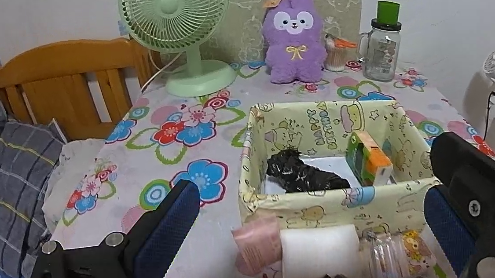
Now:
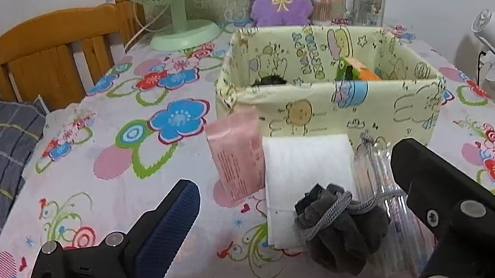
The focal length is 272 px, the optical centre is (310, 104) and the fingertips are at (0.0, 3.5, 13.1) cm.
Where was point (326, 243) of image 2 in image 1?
out of view
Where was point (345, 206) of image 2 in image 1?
out of view
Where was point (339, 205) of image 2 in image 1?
out of view
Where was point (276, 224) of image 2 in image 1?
out of view
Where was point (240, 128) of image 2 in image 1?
[261, 229]
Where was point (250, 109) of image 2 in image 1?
[270, 215]
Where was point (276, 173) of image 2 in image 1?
[292, 260]
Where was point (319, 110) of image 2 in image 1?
[330, 211]
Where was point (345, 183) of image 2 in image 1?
[350, 270]
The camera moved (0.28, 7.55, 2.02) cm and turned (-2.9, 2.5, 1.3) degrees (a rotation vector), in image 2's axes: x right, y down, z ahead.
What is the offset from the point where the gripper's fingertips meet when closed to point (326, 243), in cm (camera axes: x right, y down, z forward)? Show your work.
Same point in image 1: out of view, so can't triangulate
Estimated depth ≈ 15.1 cm
Right of the camera ≈ 1.0 cm
Down from the camera ≈ 8.5 cm
Offset = (right, down, depth) − fingertips = (1.0, 8.5, 15.1) − (0.0, 3.5, 13.1) = (1.0, 5.0, 2.0) cm
Between the fingers? no
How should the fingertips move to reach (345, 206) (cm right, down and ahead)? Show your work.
Same point in image 1: out of view, so can't triangulate
Estimated depth ≈ 15.8 cm
Right of the camera ≈ 2.2 cm
Down from the camera ≈ 6.3 cm
Offset = (right, down, depth) − fingertips = (2.2, 6.3, 15.8) − (0.0, 3.5, 13.1) = (2.2, 2.8, 2.7) cm
Between the fingers? no
